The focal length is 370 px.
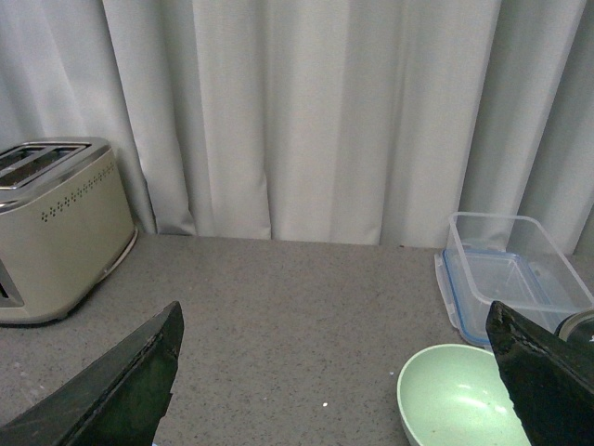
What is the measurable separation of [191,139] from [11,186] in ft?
0.837

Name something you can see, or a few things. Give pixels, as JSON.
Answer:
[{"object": "clear container", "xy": [510, 268]}]

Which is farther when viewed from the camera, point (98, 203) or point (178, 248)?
point (178, 248)

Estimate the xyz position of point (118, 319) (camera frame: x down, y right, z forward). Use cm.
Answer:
(12.5, -24.3, 49.9)

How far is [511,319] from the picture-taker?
9.0cm

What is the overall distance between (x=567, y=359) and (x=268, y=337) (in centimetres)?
41.7

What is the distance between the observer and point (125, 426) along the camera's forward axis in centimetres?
7.3

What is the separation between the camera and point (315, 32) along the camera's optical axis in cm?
48.7

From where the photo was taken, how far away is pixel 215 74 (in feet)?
1.704

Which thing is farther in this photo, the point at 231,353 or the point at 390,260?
the point at 390,260

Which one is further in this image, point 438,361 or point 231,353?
point 231,353

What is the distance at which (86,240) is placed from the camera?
524mm

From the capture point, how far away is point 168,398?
9.1cm

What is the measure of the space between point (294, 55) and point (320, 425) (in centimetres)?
45.6

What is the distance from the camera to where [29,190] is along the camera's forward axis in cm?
43.4

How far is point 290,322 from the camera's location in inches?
19.18

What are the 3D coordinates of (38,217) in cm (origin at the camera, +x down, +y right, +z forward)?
(-1.1, -31.0, 43.9)

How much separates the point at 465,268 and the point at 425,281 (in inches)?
3.97
